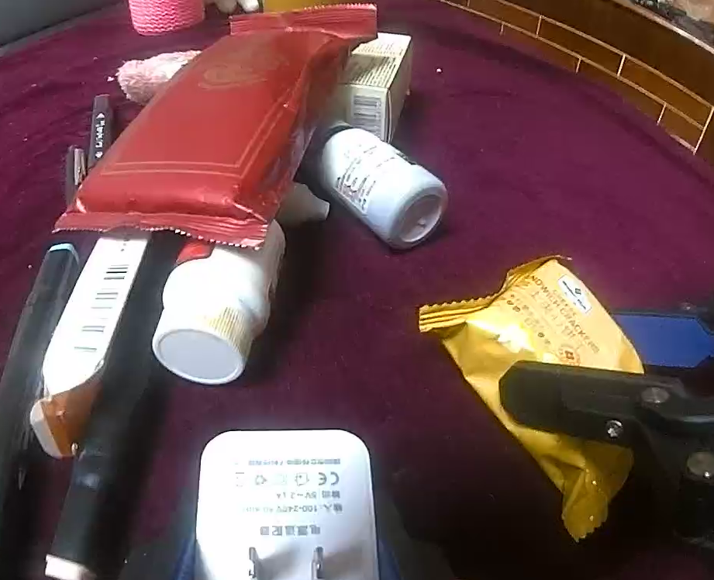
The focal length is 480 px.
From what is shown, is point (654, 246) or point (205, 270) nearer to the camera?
point (205, 270)

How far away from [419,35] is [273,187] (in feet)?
1.225

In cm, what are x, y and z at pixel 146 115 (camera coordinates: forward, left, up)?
(16.4, 7.8, 7.1)

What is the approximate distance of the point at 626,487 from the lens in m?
0.134

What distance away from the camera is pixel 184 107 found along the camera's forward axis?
164mm

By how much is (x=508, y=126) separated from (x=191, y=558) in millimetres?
312

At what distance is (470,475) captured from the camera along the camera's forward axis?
0.132 m

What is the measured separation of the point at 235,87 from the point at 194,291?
0.293 ft

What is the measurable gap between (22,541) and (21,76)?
0.448 meters

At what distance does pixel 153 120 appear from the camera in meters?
0.161

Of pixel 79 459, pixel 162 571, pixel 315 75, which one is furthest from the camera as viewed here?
pixel 315 75

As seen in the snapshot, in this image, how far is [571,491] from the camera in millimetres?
122

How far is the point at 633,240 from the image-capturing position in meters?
0.236

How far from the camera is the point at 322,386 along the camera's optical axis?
14.9 centimetres

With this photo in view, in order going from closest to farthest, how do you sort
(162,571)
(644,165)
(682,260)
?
(162,571), (682,260), (644,165)

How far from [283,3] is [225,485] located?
1.440 ft

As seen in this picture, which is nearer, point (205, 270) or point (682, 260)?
point (205, 270)

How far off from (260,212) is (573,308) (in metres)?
0.101

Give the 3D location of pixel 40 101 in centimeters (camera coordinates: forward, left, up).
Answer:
(30.2, 24.2, 16.6)

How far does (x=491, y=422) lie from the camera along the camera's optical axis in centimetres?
14.6

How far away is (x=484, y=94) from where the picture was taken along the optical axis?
0.341 meters

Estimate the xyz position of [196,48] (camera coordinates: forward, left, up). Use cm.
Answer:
(37.5, 13.3, 22.5)
